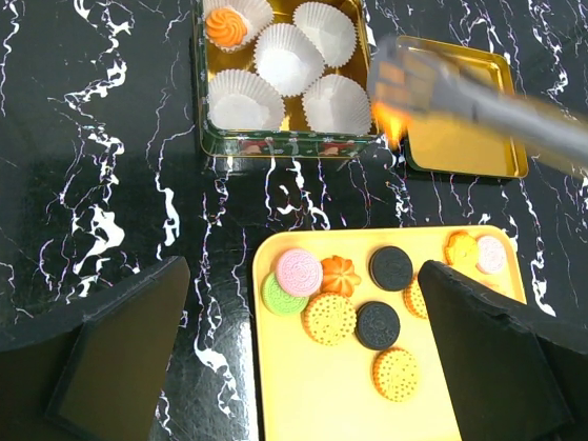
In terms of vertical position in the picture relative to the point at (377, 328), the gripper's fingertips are further up.
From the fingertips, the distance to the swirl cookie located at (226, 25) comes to 13.6 inches.
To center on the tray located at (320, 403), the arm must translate right.
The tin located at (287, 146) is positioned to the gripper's left.
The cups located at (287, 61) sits 12.6 inches from the gripper's fingertips.
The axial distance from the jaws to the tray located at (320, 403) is 1.1 inches.
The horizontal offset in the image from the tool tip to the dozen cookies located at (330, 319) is 0.8 inches to the right.
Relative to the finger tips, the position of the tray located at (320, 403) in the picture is lower.
